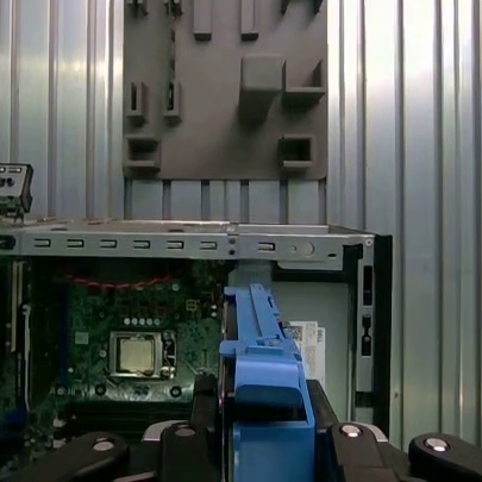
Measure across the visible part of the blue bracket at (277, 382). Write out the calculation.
Real size ≈ 2.0 cm
Endpoints: (230, 388), (304, 380)
Apparent size = √((304 - 230)² + (388 - 380)²) = 74 px
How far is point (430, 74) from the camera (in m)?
0.482
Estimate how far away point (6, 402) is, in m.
0.461
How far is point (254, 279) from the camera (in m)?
0.323
